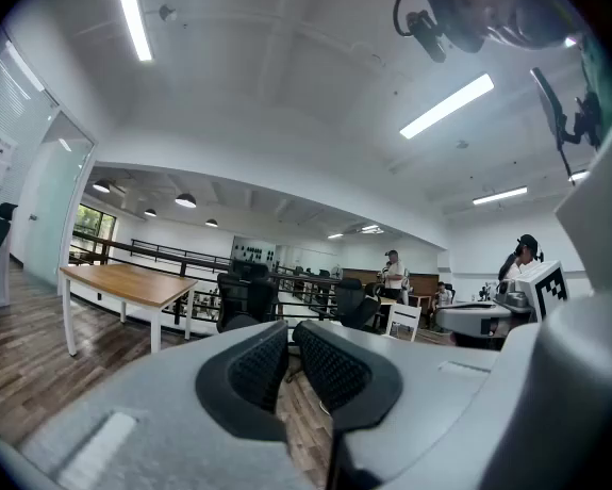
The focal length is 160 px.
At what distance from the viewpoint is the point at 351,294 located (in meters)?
2.369

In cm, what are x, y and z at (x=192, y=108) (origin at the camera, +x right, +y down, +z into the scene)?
(-187.2, -232.2, 179.8)

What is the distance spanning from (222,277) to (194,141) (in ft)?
7.076

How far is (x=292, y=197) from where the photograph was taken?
7.898 ft

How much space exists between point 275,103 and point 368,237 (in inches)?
180.94

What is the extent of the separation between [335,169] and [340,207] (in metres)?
0.701

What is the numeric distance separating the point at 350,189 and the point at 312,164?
80.8 centimetres

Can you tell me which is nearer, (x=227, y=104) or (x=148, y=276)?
(x=148, y=276)

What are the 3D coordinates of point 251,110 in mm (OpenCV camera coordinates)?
(-899, -2335, 2175)

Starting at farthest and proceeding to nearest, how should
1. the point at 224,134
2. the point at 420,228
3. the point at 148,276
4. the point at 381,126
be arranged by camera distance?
1. the point at 420,228
2. the point at 381,126
3. the point at 224,134
4. the point at 148,276

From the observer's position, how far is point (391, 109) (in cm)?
192.9

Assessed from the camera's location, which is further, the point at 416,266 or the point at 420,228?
the point at 416,266

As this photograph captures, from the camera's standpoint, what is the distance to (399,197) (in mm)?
3275

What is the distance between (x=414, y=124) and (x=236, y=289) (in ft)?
8.428

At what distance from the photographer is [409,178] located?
3.392 metres

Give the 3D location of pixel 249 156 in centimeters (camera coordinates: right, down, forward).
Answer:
(-82.9, -133.6, 211.9)

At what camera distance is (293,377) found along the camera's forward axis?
4.375 feet

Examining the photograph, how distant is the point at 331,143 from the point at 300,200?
53.11 inches

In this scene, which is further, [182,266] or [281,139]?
[281,139]

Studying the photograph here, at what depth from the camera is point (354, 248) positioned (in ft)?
17.033

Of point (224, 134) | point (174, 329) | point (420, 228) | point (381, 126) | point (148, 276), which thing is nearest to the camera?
point (148, 276)

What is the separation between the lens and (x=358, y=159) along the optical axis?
2.910m

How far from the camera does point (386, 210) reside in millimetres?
3050
